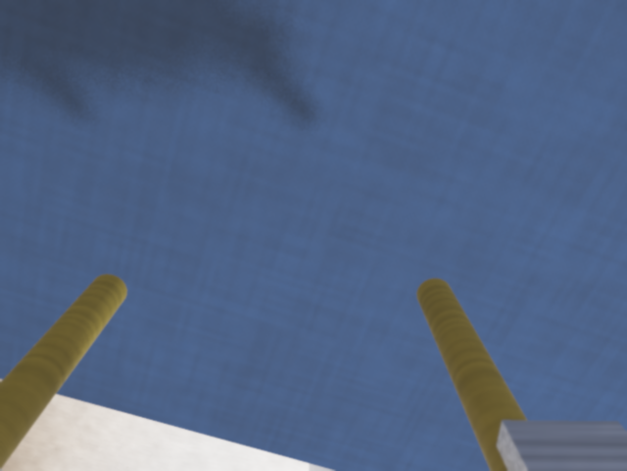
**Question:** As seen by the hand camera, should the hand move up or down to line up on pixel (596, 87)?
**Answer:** up

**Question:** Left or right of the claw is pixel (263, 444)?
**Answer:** left

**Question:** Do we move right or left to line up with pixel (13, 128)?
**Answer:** left

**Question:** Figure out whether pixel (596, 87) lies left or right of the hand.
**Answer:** right

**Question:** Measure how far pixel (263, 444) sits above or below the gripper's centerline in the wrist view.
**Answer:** down 6.5 inches

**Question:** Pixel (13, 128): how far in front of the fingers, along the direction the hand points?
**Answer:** 4.2 inches

